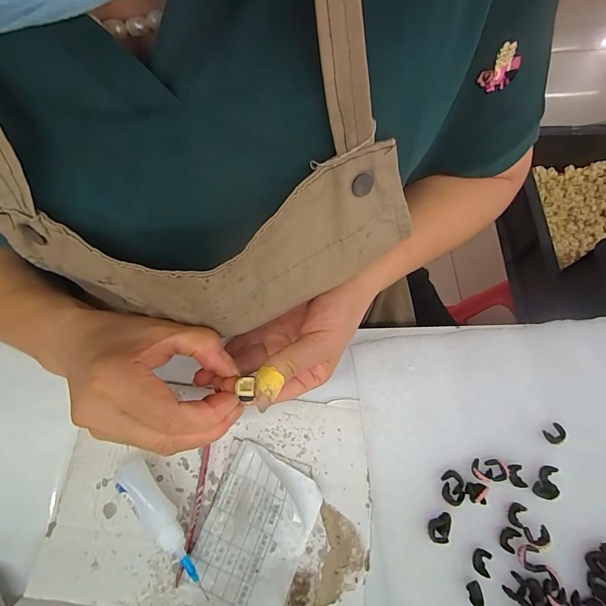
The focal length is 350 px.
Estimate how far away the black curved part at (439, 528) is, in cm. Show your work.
Opposite edges: (443, 512), (443, 544)
Physical span ≈ 2.4 cm
Span in pixels = 544 − 512 = 32 px
Distance from the camera = focal length × physical span / span in pixels = 350 × 2.4 / 32 = 26.2 cm
